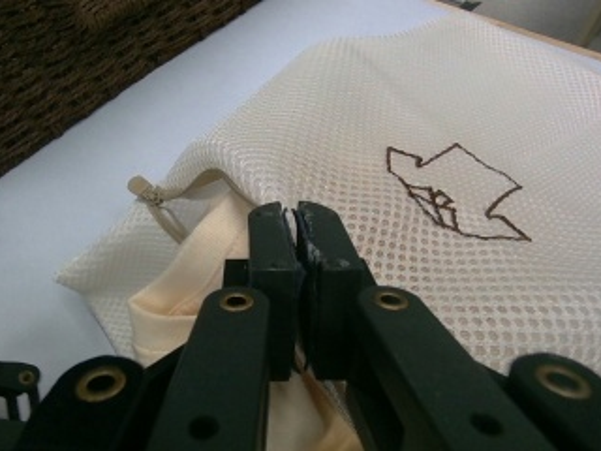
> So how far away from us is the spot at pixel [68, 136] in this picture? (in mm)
approximately 306 millimetres
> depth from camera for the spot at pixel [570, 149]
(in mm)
approximately 271 millimetres
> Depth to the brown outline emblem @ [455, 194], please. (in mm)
approximately 246 millimetres
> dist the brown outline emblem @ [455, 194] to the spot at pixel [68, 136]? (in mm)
approximately 284 millimetres
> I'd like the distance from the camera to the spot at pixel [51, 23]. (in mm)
approximately 257 millimetres
